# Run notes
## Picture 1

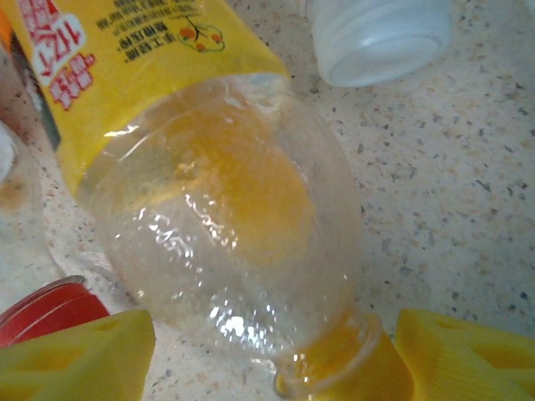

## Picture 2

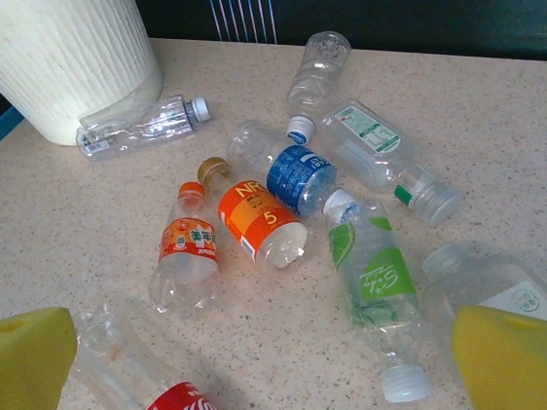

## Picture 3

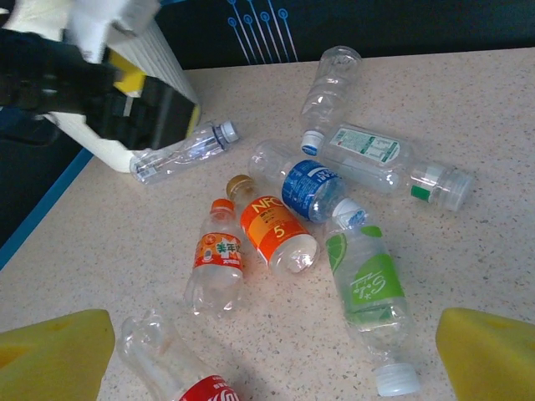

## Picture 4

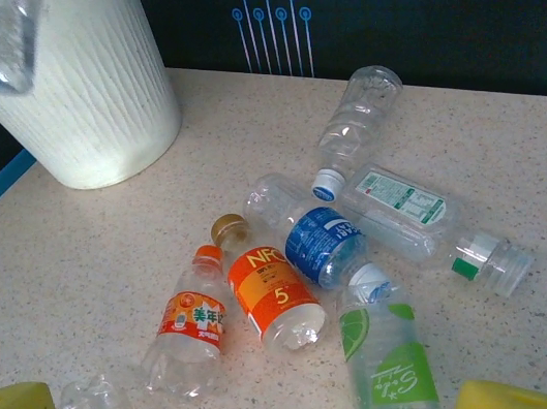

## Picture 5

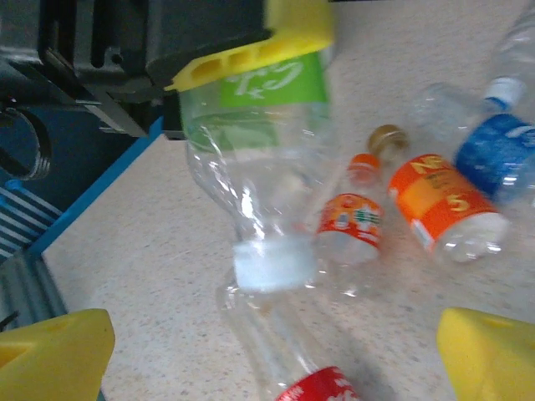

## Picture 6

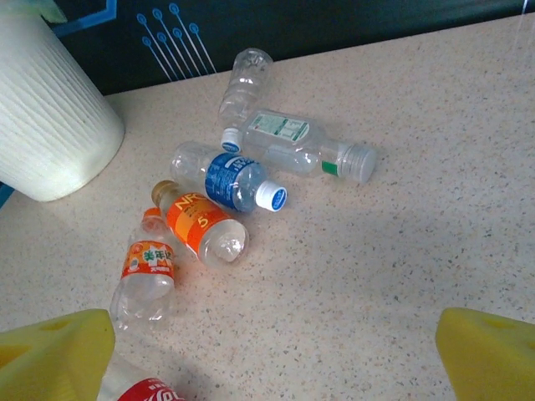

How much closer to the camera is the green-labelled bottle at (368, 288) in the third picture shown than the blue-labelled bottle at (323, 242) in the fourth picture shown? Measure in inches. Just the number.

2.6

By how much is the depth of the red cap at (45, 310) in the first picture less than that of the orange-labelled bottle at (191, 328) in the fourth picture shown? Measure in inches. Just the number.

9.9

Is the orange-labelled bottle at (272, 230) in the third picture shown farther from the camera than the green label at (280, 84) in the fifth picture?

Yes.

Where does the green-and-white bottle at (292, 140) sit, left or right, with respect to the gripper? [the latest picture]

right

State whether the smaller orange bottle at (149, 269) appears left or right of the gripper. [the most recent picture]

left

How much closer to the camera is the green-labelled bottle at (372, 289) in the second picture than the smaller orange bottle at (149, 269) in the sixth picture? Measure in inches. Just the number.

1.8

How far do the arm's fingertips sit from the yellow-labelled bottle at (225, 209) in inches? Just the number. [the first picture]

1.8

